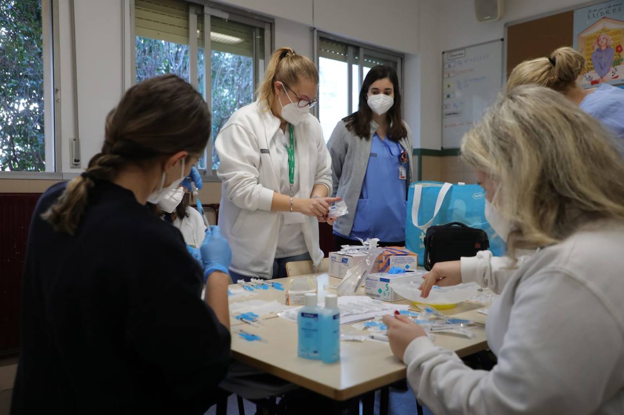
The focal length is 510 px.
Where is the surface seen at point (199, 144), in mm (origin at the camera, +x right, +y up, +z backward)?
(-253, 141, -1143)

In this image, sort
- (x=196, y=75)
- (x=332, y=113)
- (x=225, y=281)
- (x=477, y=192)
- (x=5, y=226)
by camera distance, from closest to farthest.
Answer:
(x=225, y=281) < (x=477, y=192) < (x=5, y=226) < (x=196, y=75) < (x=332, y=113)

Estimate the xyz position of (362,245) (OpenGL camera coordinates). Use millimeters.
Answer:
(274, -206, -2787)

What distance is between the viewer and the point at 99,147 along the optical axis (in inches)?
46.6

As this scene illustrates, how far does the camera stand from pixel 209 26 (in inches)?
158

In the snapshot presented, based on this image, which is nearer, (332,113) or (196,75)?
(196,75)

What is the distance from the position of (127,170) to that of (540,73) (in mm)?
1586

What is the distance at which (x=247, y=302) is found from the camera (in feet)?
5.88

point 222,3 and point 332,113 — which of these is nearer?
point 222,3

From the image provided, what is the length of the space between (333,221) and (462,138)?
1.19 meters

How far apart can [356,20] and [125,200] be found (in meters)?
4.43

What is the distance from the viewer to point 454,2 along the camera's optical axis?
5.61m

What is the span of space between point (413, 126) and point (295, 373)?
16.0ft

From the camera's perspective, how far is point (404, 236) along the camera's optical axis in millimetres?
3066

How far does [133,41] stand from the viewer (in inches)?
140

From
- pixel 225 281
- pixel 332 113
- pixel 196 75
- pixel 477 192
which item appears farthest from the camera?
pixel 332 113

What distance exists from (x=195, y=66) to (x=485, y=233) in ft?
8.62

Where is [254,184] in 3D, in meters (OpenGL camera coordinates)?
(-0.25, 0.10, -2.16)

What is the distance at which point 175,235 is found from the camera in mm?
1035

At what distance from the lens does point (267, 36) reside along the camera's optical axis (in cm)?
438

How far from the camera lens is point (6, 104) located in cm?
316

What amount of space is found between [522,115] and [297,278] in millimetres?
1266

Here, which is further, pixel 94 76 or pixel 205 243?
pixel 94 76
